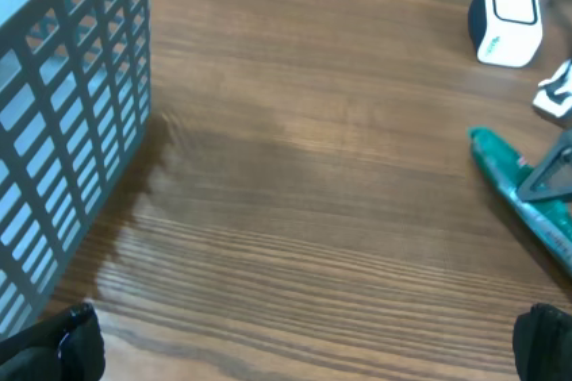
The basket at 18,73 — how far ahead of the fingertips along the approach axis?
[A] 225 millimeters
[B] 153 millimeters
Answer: [B] 153 millimeters
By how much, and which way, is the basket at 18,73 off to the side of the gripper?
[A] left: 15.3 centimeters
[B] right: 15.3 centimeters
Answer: [A] left: 15.3 centimeters
